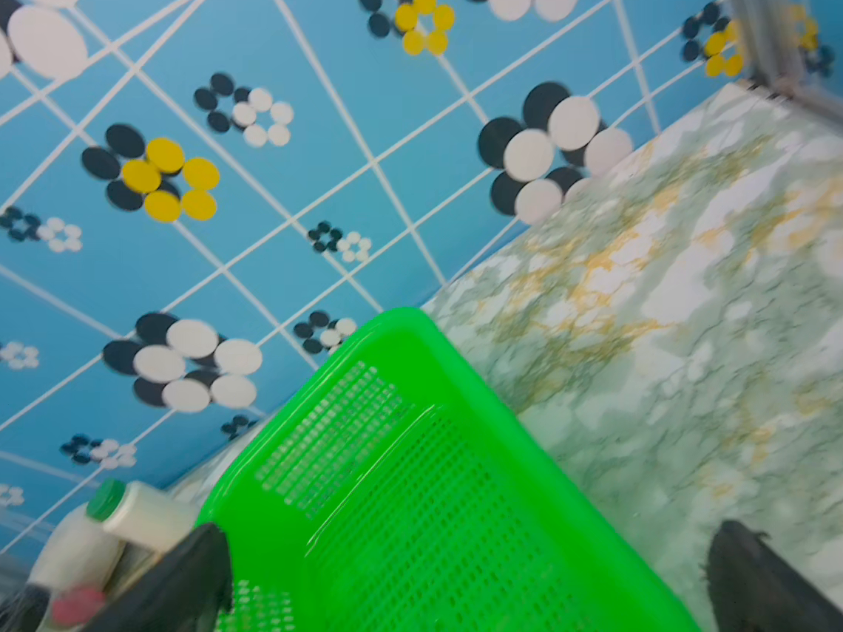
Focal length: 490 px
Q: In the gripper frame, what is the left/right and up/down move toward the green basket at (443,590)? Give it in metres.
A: 0.008 to the left / 0.249 down
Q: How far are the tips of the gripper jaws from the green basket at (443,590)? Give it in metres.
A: 0.291
